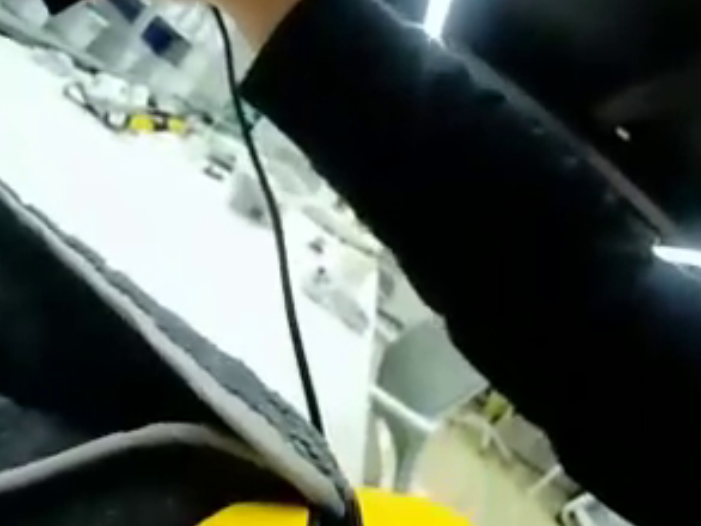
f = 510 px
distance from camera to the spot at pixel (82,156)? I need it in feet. ~2.0 ft
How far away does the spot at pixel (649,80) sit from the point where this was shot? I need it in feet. ~9.6 ft
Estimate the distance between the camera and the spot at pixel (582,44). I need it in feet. ~10.4 ft
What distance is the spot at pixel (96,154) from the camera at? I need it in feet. ~2.2 ft
